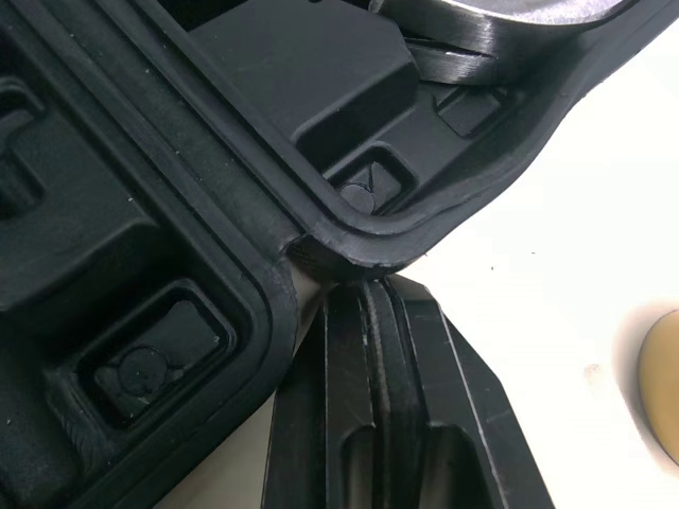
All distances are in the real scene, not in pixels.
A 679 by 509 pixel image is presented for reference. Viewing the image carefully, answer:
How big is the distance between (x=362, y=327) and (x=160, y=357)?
3.6 cm

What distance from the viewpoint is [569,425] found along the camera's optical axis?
10.4 cm

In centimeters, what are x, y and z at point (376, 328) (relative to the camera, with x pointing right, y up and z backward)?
(0.6, -1.2, -6.9)

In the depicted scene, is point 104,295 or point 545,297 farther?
point 545,297

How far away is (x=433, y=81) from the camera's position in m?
0.102

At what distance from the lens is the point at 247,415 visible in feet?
0.215

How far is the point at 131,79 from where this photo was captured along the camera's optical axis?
0.234 feet

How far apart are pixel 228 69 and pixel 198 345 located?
0.170ft

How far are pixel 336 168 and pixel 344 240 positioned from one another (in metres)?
0.026

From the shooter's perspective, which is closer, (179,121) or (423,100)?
(179,121)

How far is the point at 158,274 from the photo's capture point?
0.074 meters

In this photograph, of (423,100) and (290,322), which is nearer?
(290,322)

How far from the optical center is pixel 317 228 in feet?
0.224

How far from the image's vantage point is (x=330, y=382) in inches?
2.38

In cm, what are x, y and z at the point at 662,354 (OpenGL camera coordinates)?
(8.8, -2.7, -11.1)

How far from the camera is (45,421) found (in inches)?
2.57

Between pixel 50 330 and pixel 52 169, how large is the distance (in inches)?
1.06

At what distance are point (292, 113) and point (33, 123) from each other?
0.045m

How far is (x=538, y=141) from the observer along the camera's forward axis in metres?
0.088

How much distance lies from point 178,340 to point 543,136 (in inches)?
3.34

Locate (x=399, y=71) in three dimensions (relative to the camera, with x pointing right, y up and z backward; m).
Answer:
(0.013, 0.039, -0.089)
